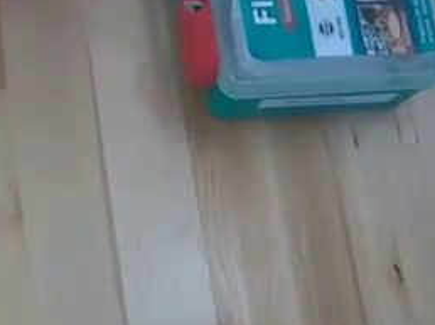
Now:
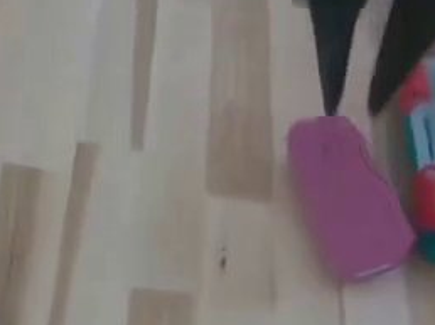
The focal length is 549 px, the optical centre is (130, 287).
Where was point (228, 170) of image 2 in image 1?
out of view
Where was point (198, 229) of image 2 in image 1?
out of view
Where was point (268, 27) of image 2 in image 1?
out of view
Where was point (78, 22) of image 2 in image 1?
out of view
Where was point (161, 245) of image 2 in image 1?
out of view
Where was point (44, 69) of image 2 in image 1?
out of view
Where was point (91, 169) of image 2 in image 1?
out of view
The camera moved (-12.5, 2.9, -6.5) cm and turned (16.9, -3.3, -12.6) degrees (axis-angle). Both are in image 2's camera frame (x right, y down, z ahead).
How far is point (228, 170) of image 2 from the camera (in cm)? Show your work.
In image 1: out of view, so can't triangulate
Depth by eye ≈ 36.7 cm
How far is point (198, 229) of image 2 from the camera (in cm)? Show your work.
In image 1: out of view, so can't triangulate
Depth by eye ≈ 34.4 cm
